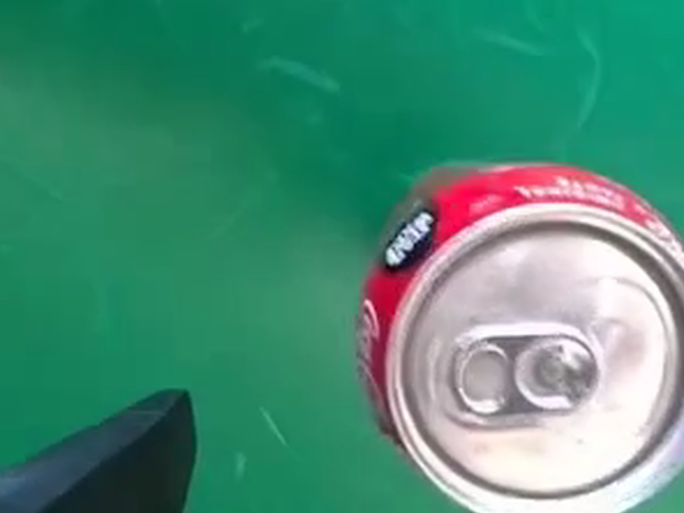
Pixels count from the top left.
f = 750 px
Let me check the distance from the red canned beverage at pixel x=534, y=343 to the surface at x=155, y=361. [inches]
6.5 inches
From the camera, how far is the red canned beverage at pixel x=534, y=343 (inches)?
4.7 inches
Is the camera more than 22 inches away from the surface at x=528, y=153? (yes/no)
No
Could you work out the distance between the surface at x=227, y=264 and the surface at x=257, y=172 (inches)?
1.2 inches
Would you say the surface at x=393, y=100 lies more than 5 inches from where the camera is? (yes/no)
Yes
